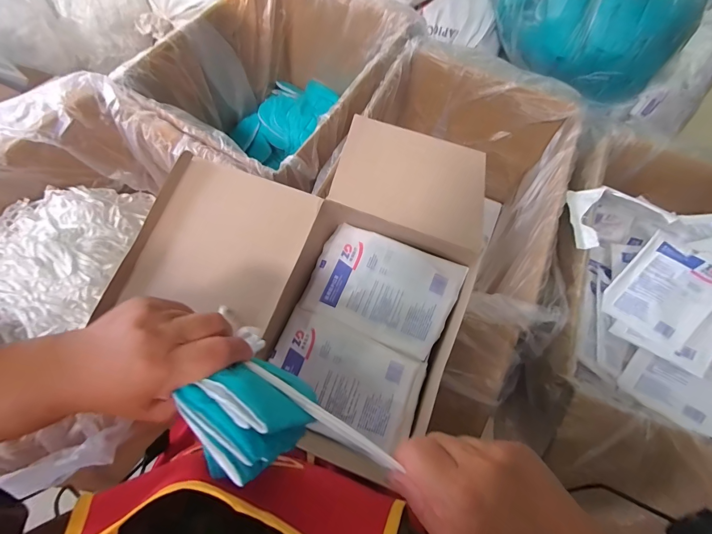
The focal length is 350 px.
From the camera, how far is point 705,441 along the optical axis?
512mm

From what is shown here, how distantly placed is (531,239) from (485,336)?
263 mm

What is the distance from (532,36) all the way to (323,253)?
3.710 feet

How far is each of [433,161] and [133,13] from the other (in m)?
1.634

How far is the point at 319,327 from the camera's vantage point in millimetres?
450

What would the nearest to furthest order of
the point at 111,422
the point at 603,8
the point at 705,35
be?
the point at 111,422 → the point at 603,8 → the point at 705,35

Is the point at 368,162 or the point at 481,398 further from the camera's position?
the point at 481,398

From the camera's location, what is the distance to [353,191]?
410mm

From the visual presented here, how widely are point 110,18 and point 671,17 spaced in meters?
1.893

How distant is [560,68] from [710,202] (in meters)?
0.605

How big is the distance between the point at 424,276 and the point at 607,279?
396 millimetres

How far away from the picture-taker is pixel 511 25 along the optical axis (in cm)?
116.5

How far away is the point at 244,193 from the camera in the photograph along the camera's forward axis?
42.9 cm

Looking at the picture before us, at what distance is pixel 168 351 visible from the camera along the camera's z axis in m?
0.228

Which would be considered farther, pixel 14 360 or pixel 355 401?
pixel 355 401

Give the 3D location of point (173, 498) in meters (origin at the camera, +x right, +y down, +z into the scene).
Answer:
(-0.126, 0.160, 0.243)

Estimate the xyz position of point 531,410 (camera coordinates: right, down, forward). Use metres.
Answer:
(0.303, 0.249, 0.608)

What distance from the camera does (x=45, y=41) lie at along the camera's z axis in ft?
3.868

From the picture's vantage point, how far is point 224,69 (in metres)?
0.937

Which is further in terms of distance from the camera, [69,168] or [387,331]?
[69,168]

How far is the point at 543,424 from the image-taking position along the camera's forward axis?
56.9 centimetres

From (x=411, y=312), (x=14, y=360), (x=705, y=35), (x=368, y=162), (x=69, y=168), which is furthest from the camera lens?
(x=705, y=35)

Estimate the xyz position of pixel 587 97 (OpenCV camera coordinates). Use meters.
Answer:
(0.787, -0.577, 1.196)
